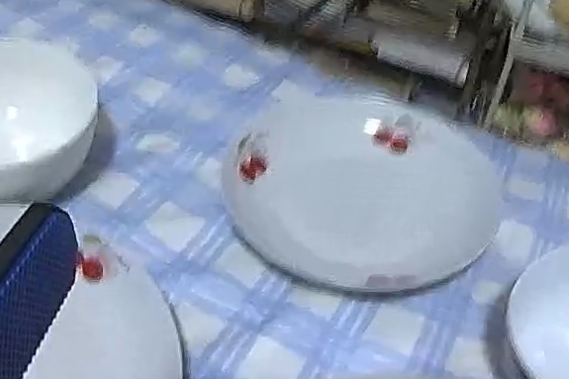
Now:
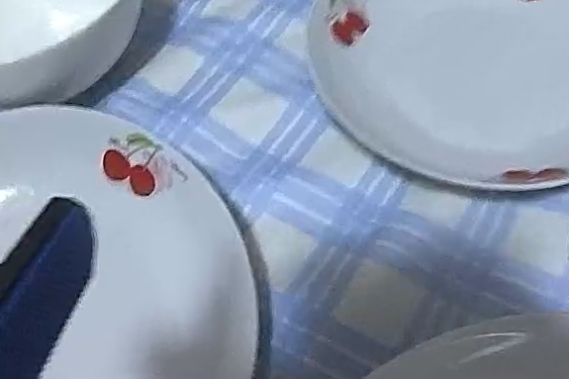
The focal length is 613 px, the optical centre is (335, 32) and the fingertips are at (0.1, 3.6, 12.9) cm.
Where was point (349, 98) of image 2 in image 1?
[251, 220]
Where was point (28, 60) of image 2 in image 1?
[3, 168]
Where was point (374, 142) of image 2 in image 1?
[270, 254]
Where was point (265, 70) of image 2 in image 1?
[186, 196]
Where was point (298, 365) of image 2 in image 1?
out of view
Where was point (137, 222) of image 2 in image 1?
[88, 298]
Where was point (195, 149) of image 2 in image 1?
[131, 251]
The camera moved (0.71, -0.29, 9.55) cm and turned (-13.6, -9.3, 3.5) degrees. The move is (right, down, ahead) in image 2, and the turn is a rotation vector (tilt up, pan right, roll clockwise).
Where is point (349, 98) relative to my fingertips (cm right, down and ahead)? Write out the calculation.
Match in image 1: (251, 220)
Lens distortion: too large to triangulate
Estimated depth ≈ 29.4 cm
Right of the camera = (x − centre x) × depth ÷ focal length = (349 − 335) × 29.4 ÷ 613 = 0.7 cm
Down from the camera = (y − centre y) × depth ÷ focal length = (98 − 32) × 29.4 ÷ 613 = 3.2 cm
Offset = (right, down, depth) − fingertips = (0.7, 3.2, 29.4) − (0.1, 3.6, 12.9) = (0.6, -0.4, 16.5) cm
Between the fingers? no
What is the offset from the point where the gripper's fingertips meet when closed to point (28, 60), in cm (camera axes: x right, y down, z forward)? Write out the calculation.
Match in image 1: (3, 168)
Lens distortion: too large to triangulate
Estimated depth ≈ 23.9 cm
Right of the camera ≈ -13.2 cm
Down from the camera ≈ 1.2 cm
Offset = (right, down, depth) − fingertips = (-13.2, 1.2, 23.9) − (0.1, 3.6, 12.9) = (-13.3, -2.4, 11.0) cm
Between the fingers? no
